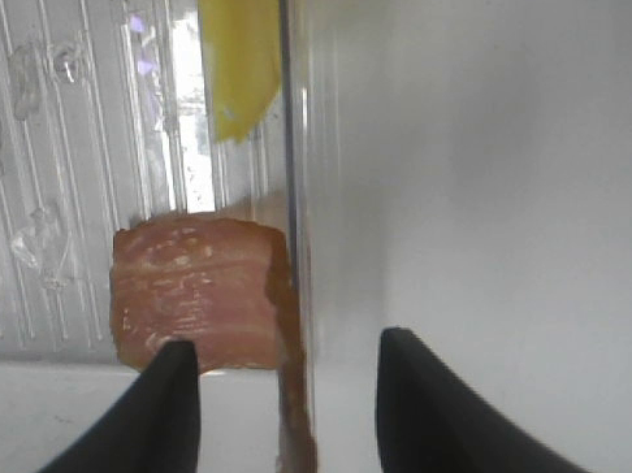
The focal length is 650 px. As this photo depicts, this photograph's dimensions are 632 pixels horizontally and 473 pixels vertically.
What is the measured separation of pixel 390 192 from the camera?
0.175m

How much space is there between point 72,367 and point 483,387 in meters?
0.127

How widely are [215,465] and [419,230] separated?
0.345 ft

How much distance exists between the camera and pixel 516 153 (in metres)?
0.168

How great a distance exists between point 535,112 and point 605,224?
0.115 ft

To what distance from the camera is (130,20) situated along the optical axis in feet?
0.535

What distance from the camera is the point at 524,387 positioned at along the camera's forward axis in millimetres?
193

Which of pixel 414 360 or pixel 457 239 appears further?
pixel 457 239

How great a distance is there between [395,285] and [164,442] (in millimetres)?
105

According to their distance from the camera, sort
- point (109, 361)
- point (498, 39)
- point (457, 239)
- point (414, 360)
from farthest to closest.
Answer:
point (109, 361) > point (457, 239) > point (498, 39) > point (414, 360)

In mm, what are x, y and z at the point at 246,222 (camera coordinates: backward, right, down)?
(-178, -19, -4)

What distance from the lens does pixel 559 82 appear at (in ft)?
0.527

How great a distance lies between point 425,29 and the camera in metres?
0.158

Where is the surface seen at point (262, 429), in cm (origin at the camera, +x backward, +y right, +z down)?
(-20.8, -1.7, 6.1)

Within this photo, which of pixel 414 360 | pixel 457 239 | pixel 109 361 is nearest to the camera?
pixel 414 360

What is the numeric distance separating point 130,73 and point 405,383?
4.46 inches

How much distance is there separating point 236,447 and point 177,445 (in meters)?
0.119

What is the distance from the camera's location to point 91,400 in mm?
211

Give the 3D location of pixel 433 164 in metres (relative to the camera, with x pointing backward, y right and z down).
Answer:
(-0.171, 0.031, -0.019)

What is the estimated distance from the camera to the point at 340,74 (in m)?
0.164

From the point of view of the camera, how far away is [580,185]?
17.0 centimetres

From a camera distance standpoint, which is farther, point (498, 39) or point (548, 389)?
point (548, 389)
